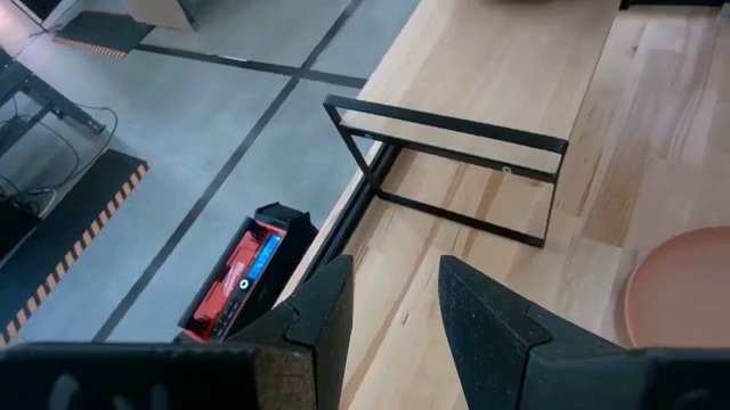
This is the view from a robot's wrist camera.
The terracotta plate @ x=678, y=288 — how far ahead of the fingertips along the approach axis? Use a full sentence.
The approach-axis offset between the TCP and the terracotta plate is 7.5 in.
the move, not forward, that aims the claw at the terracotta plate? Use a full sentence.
Pointing the fingers straight at the terracotta plate calls for a shift of 10.7 in to the right and 5.0 in down.
